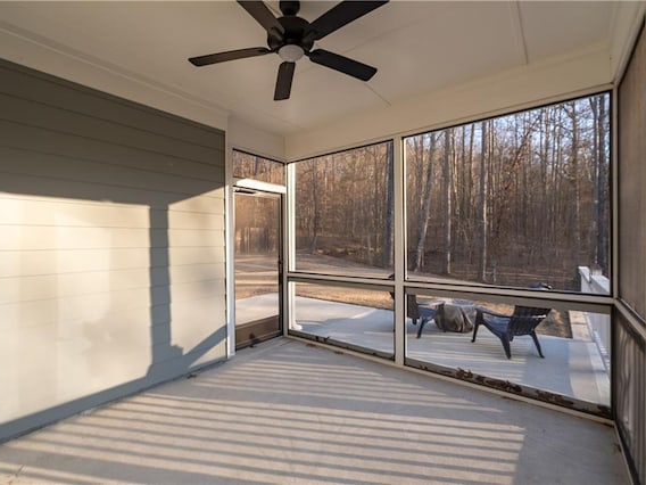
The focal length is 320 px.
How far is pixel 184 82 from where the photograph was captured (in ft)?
9.53

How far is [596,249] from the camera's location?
8.62ft

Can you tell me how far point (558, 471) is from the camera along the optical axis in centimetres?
197

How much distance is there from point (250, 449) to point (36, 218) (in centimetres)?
225

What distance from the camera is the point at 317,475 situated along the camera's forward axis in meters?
1.91

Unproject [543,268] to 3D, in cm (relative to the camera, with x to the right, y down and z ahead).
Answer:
(188, 22, 286)

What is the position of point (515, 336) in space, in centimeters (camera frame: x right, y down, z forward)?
(181, 89, 313)

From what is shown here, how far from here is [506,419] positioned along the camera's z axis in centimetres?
254

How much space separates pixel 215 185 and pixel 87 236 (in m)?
1.36

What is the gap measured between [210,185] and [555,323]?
11.6 ft

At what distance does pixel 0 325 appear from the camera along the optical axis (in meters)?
2.12

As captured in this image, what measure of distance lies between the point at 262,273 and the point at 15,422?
2651mm

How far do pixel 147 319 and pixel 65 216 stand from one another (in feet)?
3.65

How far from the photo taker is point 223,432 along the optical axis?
7.56 feet

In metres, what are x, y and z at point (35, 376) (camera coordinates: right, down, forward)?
(-2.10, 0.97, 2.27)

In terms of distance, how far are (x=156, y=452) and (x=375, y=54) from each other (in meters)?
3.24

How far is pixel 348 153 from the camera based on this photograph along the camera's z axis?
3998mm

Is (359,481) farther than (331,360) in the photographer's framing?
No

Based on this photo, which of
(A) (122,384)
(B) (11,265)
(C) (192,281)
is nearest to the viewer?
(B) (11,265)

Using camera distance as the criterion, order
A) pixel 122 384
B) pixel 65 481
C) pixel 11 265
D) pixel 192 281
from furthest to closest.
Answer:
pixel 192 281
pixel 122 384
pixel 11 265
pixel 65 481

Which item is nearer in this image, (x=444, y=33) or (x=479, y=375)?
(x=444, y=33)

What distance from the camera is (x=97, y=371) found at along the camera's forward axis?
260cm
